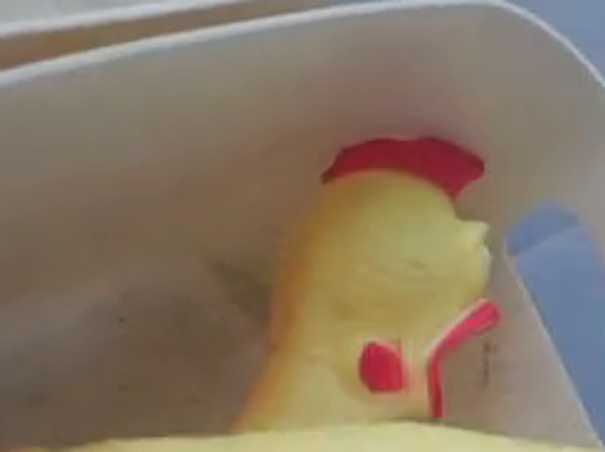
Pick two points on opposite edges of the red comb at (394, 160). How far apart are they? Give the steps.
Actual span: about 4.1 cm
Opposite edges: (340, 153), (482, 173)
Span in the image = sqrt((482 - 340)^2 + (173 - 153)^2) = 143 px
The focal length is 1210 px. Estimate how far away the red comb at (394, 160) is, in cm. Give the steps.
Depth = focal length * actual span / span in the image = 1210 * 4.1 / 143 = 34.7 cm
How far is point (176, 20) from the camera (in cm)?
19.9
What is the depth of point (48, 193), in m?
0.211
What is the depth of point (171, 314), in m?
0.358
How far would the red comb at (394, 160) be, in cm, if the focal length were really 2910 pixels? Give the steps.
Depth = focal length * actual span / span in the image = 2910 * 4.1 / 143 = 83.4 cm
